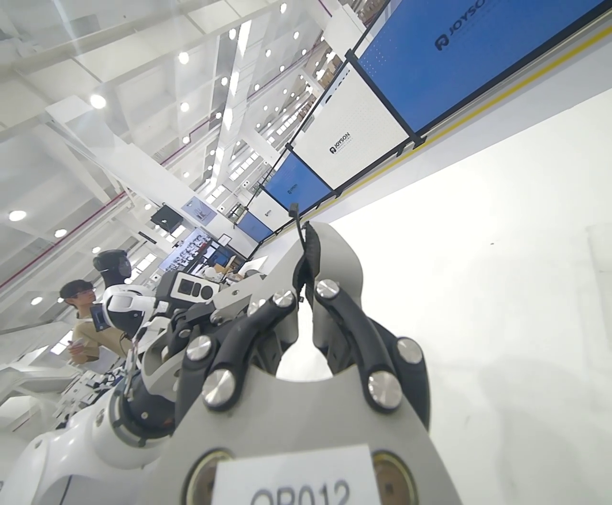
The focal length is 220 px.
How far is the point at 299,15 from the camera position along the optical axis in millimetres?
5010

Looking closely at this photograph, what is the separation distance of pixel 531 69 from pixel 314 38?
634.4 cm

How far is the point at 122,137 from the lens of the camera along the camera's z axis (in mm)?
3880

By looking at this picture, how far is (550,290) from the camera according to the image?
0.601 feet

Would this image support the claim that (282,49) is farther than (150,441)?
Yes

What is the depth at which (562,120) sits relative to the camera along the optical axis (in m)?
0.28

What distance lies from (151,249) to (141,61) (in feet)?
11.73

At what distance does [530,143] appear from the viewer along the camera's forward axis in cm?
29.7

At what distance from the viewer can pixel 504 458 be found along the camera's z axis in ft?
0.47

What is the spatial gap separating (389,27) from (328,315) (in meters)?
2.20

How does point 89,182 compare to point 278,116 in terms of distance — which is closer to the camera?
point 89,182

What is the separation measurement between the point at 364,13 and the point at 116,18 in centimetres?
389.2

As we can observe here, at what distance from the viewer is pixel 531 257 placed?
21.0cm

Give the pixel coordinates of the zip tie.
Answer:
(294, 208)

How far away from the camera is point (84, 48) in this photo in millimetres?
2703

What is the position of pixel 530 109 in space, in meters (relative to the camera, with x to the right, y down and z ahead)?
(1.267, -0.768, 1.288)

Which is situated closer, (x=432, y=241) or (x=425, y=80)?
(x=432, y=241)

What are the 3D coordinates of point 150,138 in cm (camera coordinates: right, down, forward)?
(-347.9, -200.5, 434.5)
